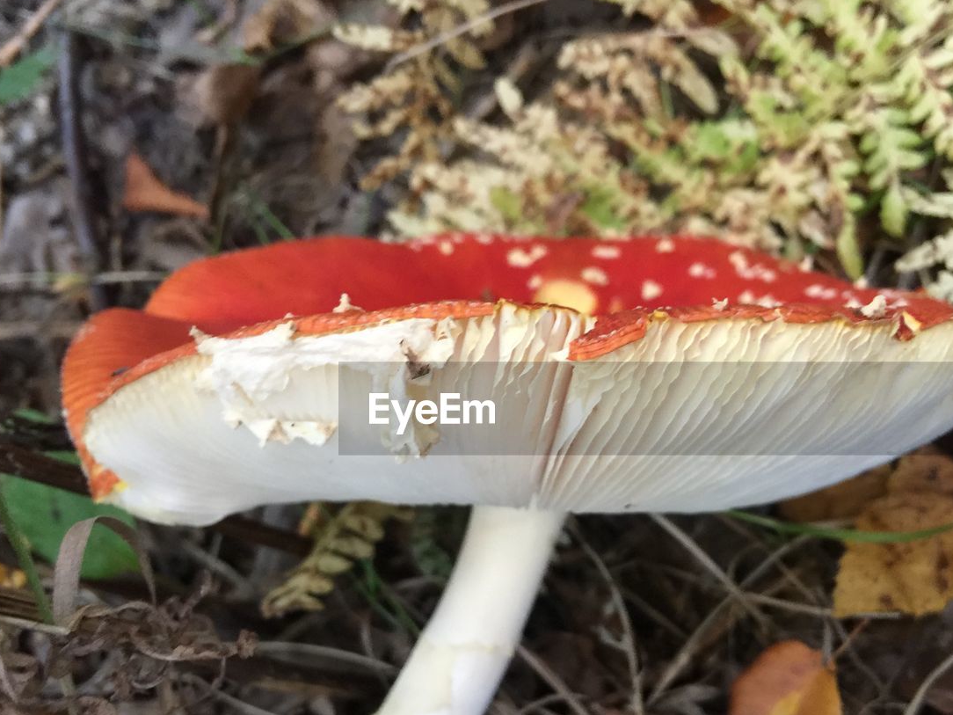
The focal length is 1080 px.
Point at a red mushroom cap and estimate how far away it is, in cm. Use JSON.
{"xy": [475, 295], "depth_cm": 17.3}
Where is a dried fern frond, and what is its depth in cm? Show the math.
Location: (331, 556)
Endpoints: (266, 616), (382, 504)
Apparent size = √((382 − 266)² + (616 − 504)²) = 161 px
Physical size ≈ 2.8 cm
Distance = focal length × physical size / apparent size = 1080 × 2.8 / 161 = 18.8 cm
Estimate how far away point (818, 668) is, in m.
0.170
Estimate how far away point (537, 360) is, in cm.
11.3
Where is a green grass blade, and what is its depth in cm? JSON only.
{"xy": [844, 531], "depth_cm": 17.3}
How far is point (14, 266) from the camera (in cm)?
22.8
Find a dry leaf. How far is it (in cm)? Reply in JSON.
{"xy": [922, 557], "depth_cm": 17.2}
